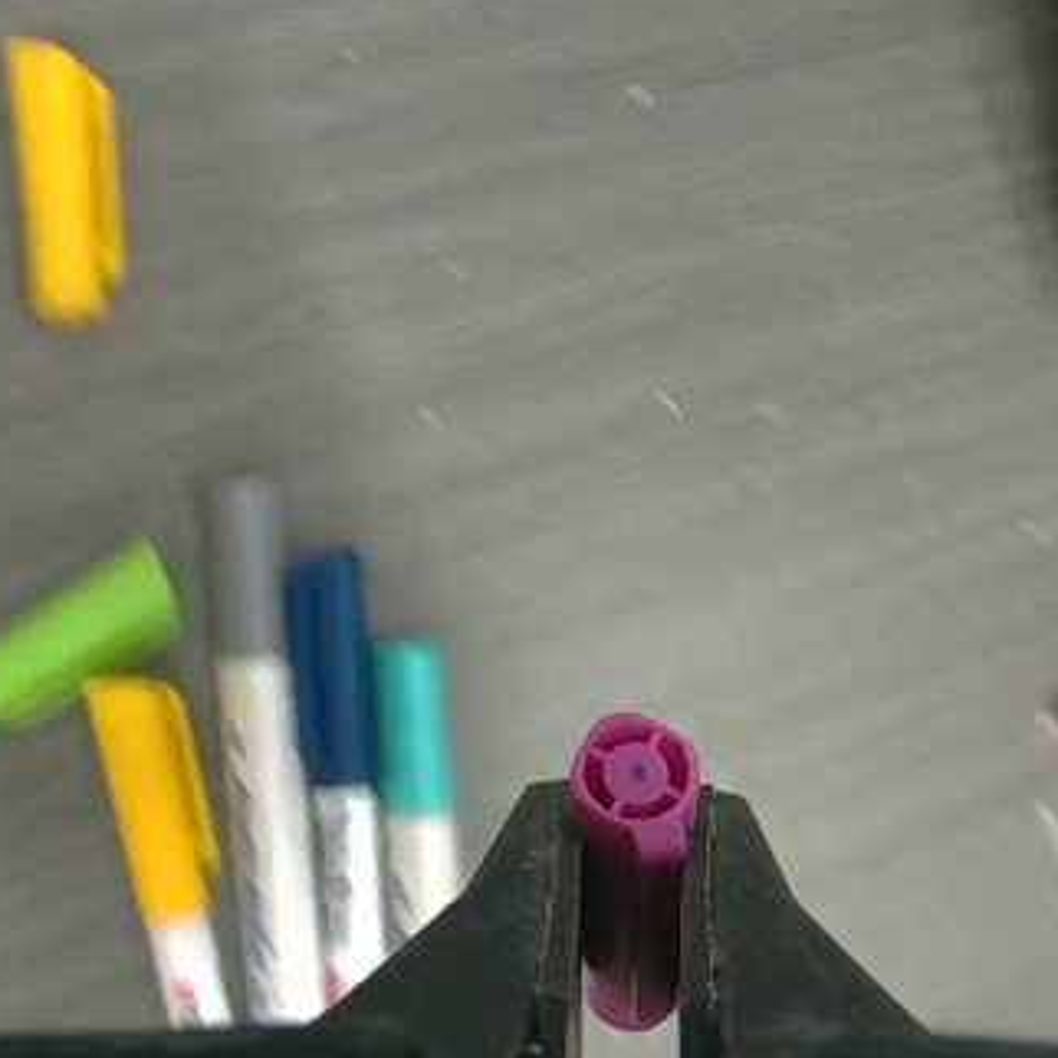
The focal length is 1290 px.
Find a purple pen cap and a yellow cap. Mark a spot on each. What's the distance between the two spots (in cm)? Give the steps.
Purple pen cap: pixel (635, 767), depth: about 12.2 cm
Yellow cap: pixel (139, 717), depth: about 20.8 cm
Gap across the image: about 8.1 cm
Depth gap = 20.8 - 12.2 = 8.6 cm
Straight-line distance = sqrt(gap across the image^2 + depth gap^2) = sqrt(8.1^2 + 8.6^2) = 11.8 cm
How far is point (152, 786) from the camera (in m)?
0.21
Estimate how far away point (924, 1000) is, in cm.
26.9
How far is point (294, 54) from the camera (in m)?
0.22
